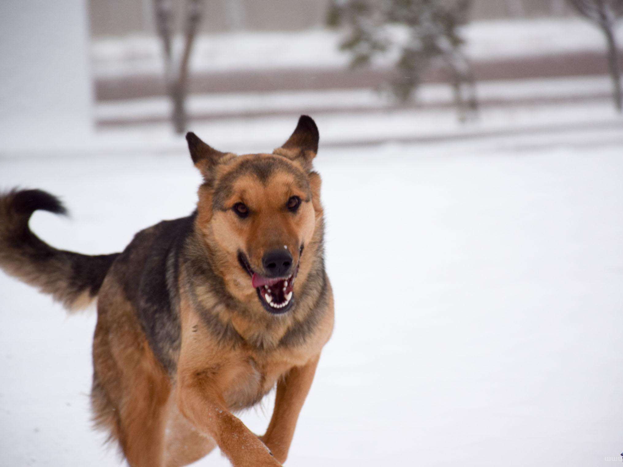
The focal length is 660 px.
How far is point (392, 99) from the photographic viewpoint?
19607 mm

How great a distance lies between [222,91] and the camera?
2191cm

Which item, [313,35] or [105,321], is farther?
[313,35]

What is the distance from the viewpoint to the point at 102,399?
3.49 metres

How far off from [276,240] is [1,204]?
74.7 inches

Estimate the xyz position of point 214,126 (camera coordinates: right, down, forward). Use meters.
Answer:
(-2.88, -3.18, 19.58)

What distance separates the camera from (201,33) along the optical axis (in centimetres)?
2477

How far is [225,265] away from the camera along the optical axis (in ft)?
10.2

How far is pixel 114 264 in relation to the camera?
364 cm

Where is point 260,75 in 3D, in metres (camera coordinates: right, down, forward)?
(-1.74, -5.37, 22.28)

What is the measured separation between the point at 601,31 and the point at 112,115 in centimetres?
1699

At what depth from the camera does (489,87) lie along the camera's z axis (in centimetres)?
2216

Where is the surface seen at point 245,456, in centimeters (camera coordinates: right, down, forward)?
(-26, 88, 260)

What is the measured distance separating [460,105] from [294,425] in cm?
1723

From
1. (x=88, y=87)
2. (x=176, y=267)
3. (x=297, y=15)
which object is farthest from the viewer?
(x=297, y=15)

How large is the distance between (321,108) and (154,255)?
17808 mm

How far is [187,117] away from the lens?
18.1 metres

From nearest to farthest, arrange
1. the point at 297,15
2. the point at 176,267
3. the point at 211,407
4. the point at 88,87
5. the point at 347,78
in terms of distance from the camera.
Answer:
the point at 211,407 < the point at 176,267 < the point at 88,87 < the point at 347,78 < the point at 297,15

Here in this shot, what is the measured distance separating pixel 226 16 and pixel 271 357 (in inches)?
1022

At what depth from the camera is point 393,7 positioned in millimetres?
19091

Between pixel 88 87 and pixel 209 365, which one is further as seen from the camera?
pixel 88 87

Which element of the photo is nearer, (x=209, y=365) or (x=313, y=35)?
(x=209, y=365)

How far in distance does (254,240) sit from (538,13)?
93.1 ft
